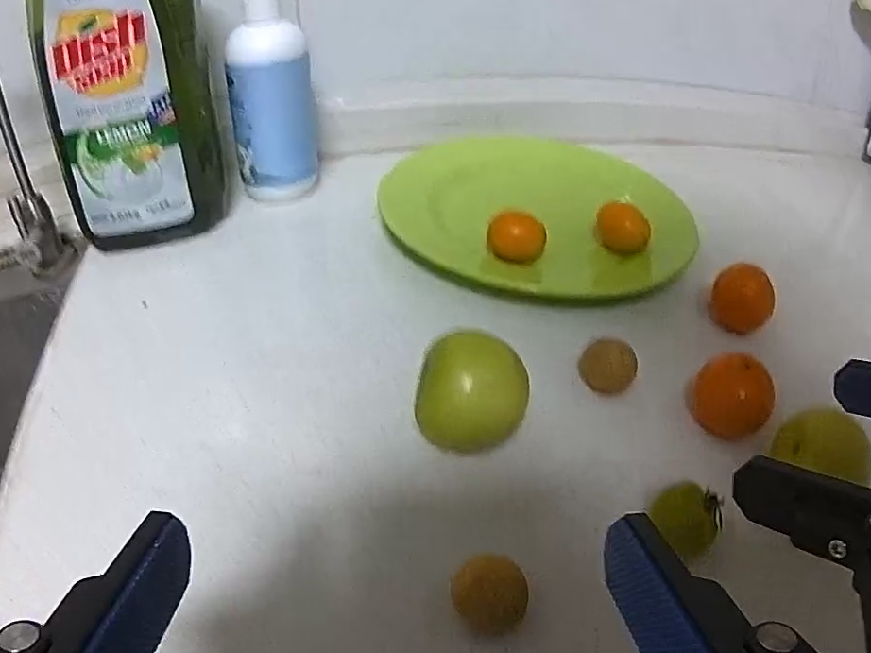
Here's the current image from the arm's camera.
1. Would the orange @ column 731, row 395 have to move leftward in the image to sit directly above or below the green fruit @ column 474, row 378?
yes
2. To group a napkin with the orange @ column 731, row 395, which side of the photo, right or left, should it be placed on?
right
